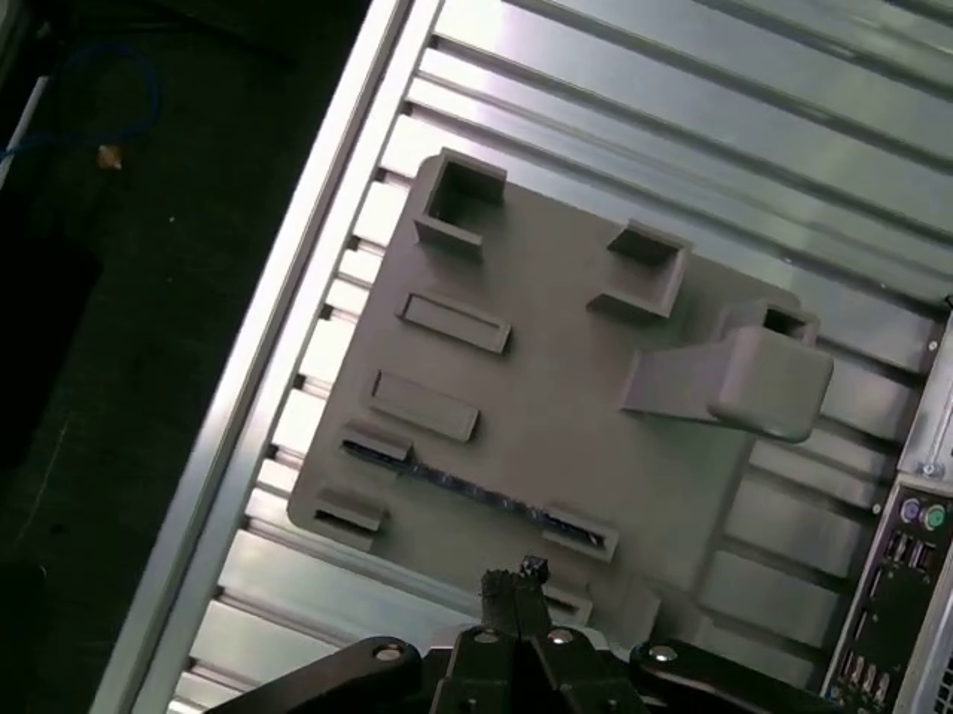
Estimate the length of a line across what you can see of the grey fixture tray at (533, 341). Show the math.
Actual size ≈ 21.4 cm
Edge pixels: (357, 331), (737, 478)
Size in pixels = √((737 − 357)² + (478 − 331)²) = 407 px
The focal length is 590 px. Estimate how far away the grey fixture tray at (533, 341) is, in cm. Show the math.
Distance = focal length × actual size / size in pixels = 590 × 21.4 / 407 = 31.0 cm
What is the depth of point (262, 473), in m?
0.311
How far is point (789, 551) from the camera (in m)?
0.314
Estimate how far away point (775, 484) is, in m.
0.317
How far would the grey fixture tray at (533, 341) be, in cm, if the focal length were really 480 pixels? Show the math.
Distance = focal length × actual size / size in pixels = 480 × 21.4 / 407 = 25.2 cm
